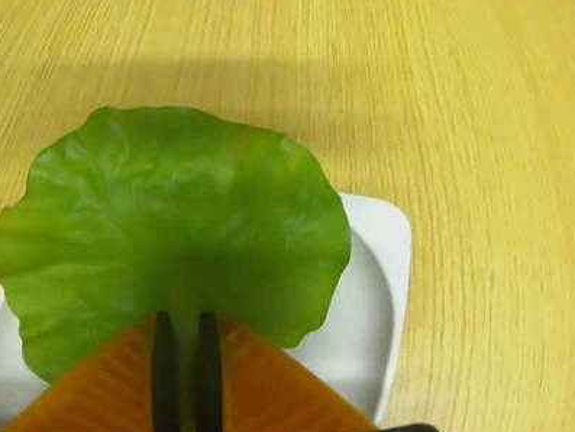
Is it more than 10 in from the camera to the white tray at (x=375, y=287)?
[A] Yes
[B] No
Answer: [B] No
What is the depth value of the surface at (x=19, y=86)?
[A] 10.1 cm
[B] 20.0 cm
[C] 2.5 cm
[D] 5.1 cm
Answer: [B] 20.0 cm
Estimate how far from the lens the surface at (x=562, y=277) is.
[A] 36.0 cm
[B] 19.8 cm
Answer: [B] 19.8 cm
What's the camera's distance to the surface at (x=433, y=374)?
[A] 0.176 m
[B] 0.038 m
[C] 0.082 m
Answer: [A] 0.176 m
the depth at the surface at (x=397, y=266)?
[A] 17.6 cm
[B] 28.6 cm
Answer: [A] 17.6 cm
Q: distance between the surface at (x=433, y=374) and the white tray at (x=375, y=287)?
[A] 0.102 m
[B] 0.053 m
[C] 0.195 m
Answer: [B] 0.053 m
